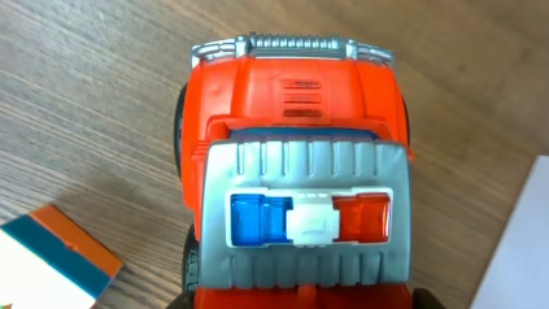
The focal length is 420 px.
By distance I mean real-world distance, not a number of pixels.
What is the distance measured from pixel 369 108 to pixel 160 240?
0.563 feet

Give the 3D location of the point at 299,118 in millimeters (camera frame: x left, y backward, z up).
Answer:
(-5, -88, 7)

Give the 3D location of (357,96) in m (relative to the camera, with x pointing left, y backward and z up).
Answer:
(-0.018, -0.090, 0.012)

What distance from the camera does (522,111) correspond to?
0.25 meters

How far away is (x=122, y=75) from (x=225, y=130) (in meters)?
0.15

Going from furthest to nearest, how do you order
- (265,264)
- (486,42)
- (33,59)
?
(486,42) → (33,59) → (265,264)

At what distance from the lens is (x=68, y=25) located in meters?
0.22

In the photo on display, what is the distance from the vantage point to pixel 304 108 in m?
0.09

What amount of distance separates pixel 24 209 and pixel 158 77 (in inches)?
3.75

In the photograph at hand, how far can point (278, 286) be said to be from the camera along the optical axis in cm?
8.0

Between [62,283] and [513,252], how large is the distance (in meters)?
0.24

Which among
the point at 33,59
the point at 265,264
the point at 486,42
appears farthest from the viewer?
the point at 486,42

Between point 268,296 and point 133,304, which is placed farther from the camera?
point 133,304

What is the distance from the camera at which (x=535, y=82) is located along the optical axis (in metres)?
0.25

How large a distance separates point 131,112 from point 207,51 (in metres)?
0.14

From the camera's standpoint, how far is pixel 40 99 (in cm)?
22.0

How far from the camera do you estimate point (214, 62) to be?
94mm

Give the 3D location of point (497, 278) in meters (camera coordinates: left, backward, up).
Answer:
(-0.134, -0.240, -0.074)

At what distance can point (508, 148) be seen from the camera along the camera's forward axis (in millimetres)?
250

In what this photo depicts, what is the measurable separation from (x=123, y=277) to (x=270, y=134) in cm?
17.8

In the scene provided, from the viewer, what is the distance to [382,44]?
237 mm

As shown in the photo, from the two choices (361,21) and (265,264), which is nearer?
(265,264)
